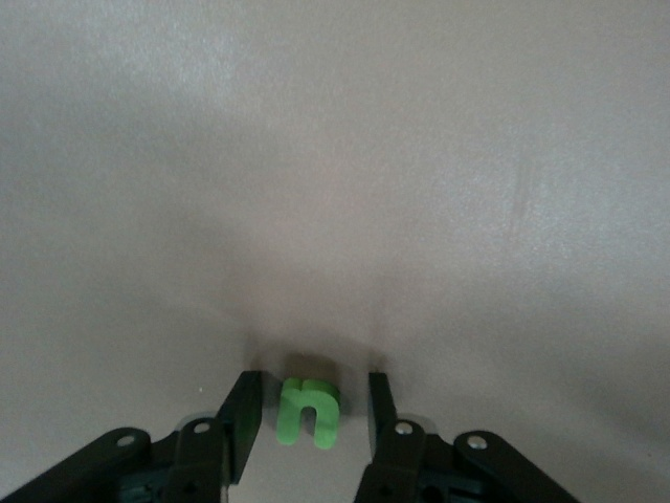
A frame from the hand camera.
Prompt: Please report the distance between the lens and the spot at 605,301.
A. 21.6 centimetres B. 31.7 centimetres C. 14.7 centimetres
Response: C

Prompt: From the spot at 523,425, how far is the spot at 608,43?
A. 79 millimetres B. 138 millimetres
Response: B

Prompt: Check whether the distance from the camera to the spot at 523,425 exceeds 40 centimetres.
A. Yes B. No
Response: B

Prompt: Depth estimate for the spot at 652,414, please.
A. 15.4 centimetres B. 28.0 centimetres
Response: A

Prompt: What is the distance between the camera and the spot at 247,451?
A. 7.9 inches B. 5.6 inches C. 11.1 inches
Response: B

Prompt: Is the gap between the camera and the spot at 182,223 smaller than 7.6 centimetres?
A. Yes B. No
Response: B

